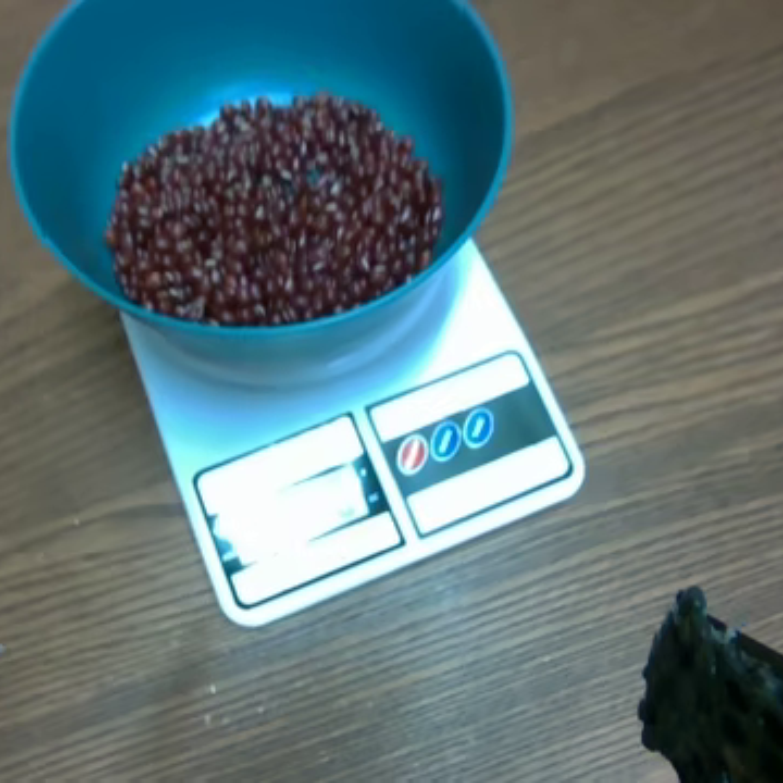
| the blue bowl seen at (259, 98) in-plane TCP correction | 29 millimeters left; 52 millimeters up. |
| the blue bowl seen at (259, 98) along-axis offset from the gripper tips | 263 millimeters. |
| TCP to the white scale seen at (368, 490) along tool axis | 161 millimeters. |
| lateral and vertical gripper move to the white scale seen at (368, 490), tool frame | 16 millimeters right; 83 millimeters down. |
